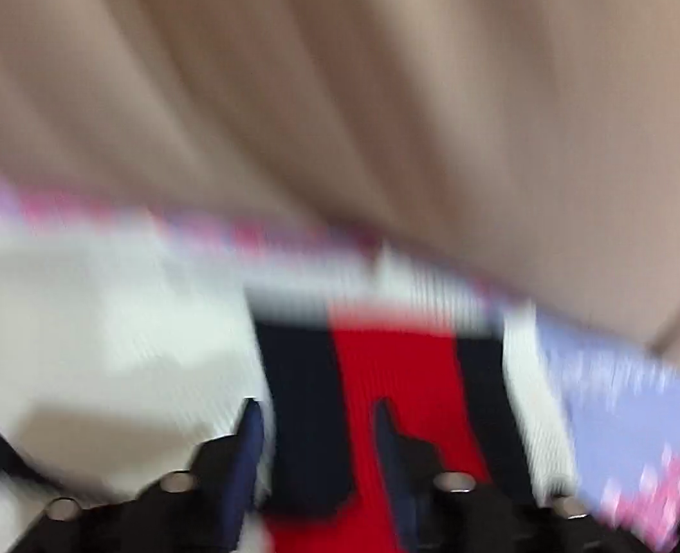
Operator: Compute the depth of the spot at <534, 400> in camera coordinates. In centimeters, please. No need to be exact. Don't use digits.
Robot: Twenty-six centimetres
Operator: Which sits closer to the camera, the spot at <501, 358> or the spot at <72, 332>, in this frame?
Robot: The spot at <72, 332>
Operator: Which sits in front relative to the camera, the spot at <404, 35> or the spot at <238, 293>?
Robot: The spot at <404, 35>
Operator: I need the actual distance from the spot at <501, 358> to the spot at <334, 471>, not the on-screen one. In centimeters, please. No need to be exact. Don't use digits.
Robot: Fifteen centimetres
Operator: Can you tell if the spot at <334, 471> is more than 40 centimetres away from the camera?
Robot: No
